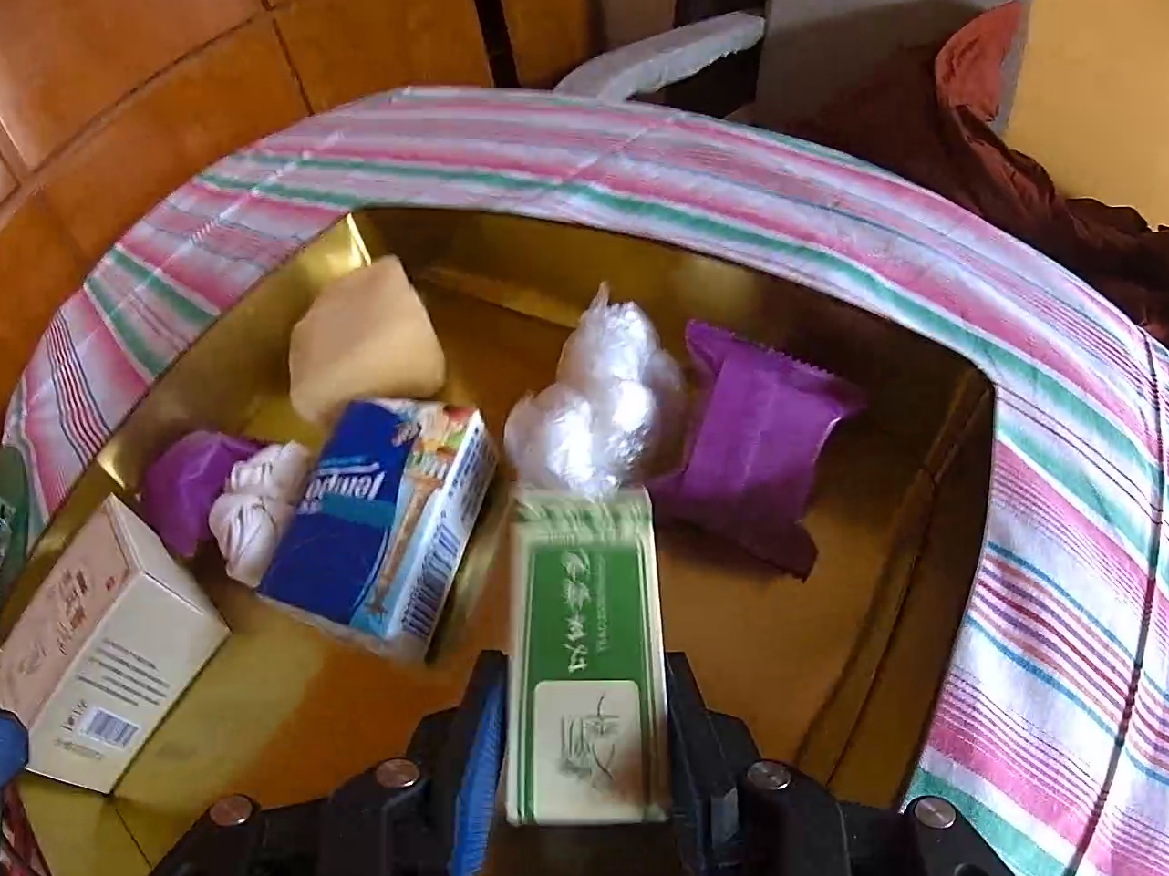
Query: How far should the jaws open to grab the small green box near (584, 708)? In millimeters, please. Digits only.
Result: 31
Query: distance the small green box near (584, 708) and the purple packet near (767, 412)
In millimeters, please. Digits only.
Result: 87
